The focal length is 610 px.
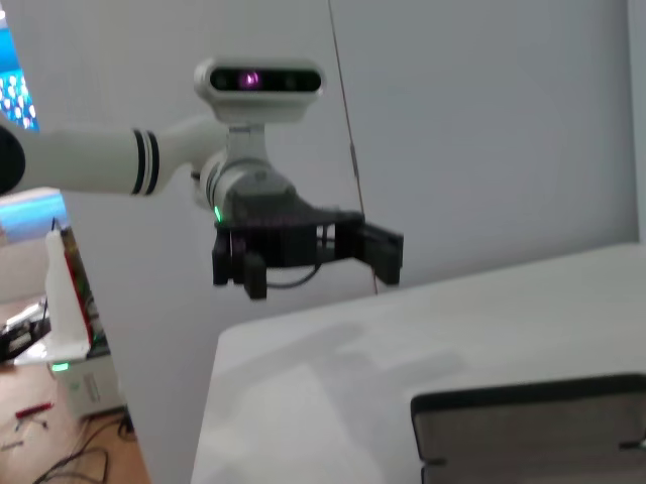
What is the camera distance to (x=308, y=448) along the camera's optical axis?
0.50m

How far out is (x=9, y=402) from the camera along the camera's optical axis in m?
2.26

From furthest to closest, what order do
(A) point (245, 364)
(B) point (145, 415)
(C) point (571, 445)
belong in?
1. (B) point (145, 415)
2. (A) point (245, 364)
3. (C) point (571, 445)

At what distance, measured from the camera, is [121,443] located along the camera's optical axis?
188.0cm

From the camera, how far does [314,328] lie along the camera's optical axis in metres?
0.74

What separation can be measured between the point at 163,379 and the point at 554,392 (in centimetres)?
60.0

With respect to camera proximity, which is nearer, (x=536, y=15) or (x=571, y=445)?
(x=571, y=445)

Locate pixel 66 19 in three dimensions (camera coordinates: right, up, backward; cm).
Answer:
(-29.7, 25.3, -69.6)

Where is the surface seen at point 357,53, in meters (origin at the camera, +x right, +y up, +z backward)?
(0.033, 0.224, -0.724)

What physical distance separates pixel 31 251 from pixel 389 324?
278.1 cm

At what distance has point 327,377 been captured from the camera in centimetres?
61.4

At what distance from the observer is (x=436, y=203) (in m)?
0.79

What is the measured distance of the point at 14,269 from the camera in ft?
10.03

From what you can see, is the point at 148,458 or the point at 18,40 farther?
the point at 148,458

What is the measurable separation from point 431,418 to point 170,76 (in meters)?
0.51

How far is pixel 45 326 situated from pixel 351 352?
7.543 feet

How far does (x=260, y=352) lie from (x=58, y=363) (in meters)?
1.56

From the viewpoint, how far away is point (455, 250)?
810mm

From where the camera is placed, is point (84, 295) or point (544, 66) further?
point (84, 295)

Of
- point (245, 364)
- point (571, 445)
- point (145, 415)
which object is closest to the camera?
point (571, 445)

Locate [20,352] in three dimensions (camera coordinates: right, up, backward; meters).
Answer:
(-1.275, -0.450, -2.546)

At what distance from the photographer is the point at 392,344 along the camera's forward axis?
66.4cm

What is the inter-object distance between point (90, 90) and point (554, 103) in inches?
21.93
